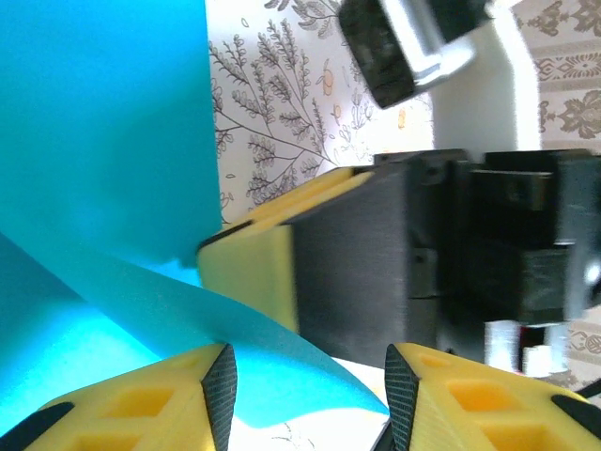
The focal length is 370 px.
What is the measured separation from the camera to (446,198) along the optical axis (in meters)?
0.110

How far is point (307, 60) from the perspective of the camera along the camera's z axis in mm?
183

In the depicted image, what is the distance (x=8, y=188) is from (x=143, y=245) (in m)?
0.039

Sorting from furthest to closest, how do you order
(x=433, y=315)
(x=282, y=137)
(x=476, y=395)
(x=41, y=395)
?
(x=282, y=137)
(x=433, y=315)
(x=41, y=395)
(x=476, y=395)

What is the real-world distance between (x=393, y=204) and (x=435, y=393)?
0.049 meters

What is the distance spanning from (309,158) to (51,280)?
0.133m

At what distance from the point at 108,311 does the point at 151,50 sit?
0.254 ft

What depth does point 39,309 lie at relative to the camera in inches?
3.47

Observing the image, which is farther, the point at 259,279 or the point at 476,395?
the point at 259,279

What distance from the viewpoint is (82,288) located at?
9.0 centimetres

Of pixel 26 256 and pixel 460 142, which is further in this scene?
pixel 460 142

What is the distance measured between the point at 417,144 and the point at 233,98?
0.254 meters

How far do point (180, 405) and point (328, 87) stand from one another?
18.0 cm

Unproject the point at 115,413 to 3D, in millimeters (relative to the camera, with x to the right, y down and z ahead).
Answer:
(-33, 33, 64)

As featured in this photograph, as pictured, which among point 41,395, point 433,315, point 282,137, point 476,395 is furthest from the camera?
point 282,137

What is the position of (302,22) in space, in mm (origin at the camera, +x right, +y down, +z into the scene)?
(0, -99, 176)

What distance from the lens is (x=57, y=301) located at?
9.1 centimetres

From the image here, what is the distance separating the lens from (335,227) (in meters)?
0.099

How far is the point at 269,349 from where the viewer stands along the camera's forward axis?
103 mm

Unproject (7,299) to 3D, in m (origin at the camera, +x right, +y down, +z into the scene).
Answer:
(-0.068, 0.017, 0.083)

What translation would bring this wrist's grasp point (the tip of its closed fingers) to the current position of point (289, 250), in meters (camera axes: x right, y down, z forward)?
(-0.006, -0.028, 0.004)

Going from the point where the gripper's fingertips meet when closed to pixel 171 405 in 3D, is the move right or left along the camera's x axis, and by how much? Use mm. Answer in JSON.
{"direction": "left", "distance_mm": 25}

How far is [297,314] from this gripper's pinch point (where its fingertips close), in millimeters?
13

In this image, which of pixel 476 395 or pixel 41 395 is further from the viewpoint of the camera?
pixel 41 395

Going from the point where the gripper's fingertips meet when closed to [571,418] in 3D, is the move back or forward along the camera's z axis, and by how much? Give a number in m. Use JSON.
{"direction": "back", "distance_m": 0.036}

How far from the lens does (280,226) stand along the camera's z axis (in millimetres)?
97

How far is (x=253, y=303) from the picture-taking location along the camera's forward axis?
0.107 m
